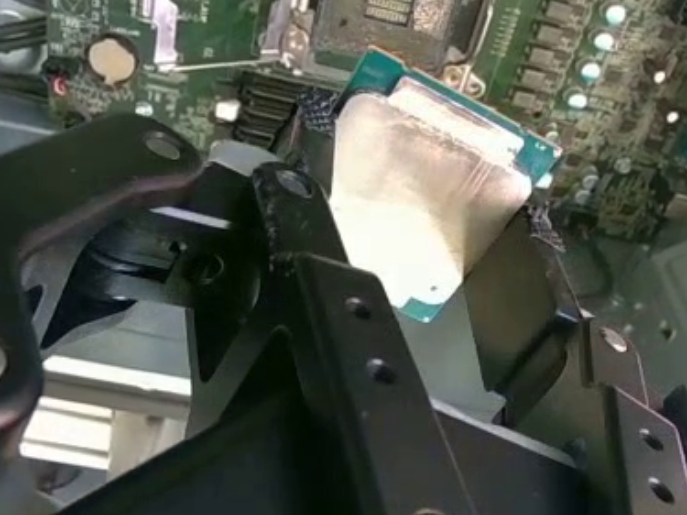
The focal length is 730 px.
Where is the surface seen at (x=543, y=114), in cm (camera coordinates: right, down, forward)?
(9.2, -6.6, 33.1)

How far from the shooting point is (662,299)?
303mm

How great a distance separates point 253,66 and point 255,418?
27.0 cm

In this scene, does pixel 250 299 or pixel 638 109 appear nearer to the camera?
pixel 250 299

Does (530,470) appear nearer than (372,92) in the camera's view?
Yes

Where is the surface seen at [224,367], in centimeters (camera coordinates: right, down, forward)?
(-1.6, 1.5, 10.1)

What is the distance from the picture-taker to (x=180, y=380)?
23.3 centimetres

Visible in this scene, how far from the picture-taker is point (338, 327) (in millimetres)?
82

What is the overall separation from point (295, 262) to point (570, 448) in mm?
44

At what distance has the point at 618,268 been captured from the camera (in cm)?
34.7

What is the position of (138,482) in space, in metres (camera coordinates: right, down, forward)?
(-0.018, 0.020, 0.065)

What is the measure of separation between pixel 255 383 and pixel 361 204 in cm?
6.2

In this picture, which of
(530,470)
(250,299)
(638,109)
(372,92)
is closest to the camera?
(530,470)

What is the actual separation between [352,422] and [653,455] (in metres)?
0.043

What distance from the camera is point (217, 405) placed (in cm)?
10.0

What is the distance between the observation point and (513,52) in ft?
1.026

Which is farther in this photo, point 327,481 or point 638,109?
point 638,109

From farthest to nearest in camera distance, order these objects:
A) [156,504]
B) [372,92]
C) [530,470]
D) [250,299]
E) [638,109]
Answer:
[638,109] > [372,92] > [250,299] > [530,470] > [156,504]

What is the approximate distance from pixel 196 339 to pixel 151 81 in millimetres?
250

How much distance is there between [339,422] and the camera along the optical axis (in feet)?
0.232

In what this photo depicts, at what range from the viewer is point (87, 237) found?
0.089m

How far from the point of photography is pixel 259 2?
1.004 ft

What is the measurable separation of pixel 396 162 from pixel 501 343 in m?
0.040
